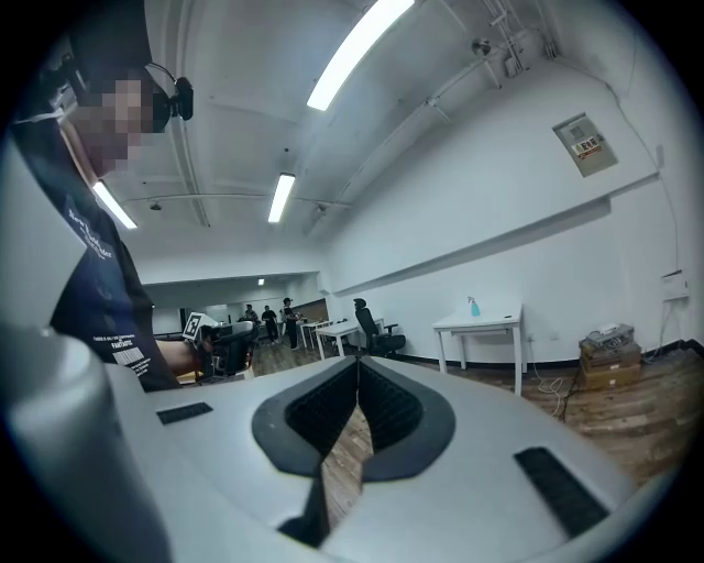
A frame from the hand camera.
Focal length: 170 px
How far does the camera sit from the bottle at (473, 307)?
1.445 m
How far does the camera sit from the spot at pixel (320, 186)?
2.864 m
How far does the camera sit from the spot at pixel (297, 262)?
4.076 m
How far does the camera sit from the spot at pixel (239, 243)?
3.383 m
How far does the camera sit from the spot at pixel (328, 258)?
4.327 m
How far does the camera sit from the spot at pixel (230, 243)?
3.264 m
